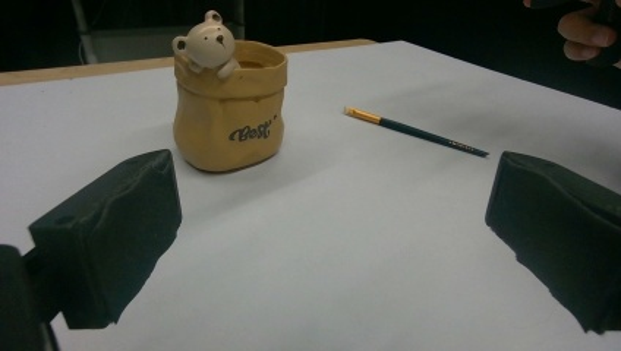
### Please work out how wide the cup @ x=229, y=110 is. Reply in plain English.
Close to 7.3 centimeters.

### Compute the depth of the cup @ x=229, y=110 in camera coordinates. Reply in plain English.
It's 20.9 centimeters away.

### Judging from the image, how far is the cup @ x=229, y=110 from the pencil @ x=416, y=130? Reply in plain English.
Looks like 20.0 centimeters.

